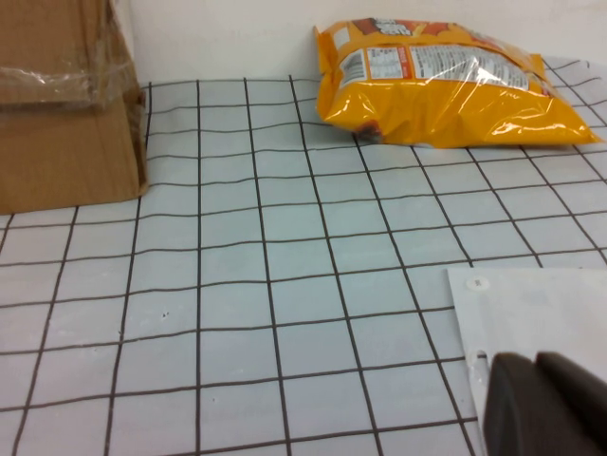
please estimate depth for the white plate at (541, 308) Answer: It's about 39.8 centimeters away.
Distance of the orange bag at (447, 82) from the lens? Answer: The camera is 50.4 centimeters from the orange bag at (447, 82).
which one closer to camera, the surface at (357, 398) or the surface at (324, 166)? Answer: The surface at (357, 398) is the nearer one.
